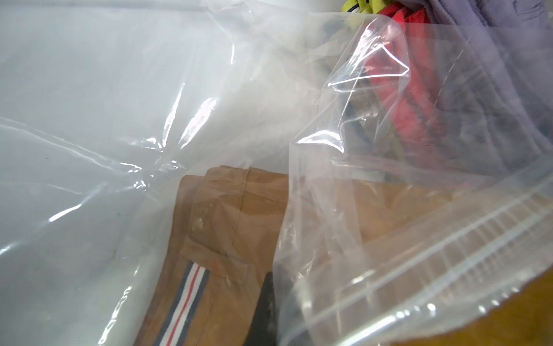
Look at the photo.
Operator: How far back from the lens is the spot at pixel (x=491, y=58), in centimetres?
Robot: 15.5 cm.
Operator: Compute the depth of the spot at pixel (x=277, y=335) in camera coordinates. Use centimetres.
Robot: 6.3 cm.
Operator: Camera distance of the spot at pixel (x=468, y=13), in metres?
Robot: 0.159 m.
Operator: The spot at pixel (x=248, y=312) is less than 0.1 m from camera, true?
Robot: No.
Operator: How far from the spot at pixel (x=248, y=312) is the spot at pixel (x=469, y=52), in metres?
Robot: 0.259 m.
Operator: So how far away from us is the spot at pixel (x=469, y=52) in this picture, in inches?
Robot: 6.2 in.
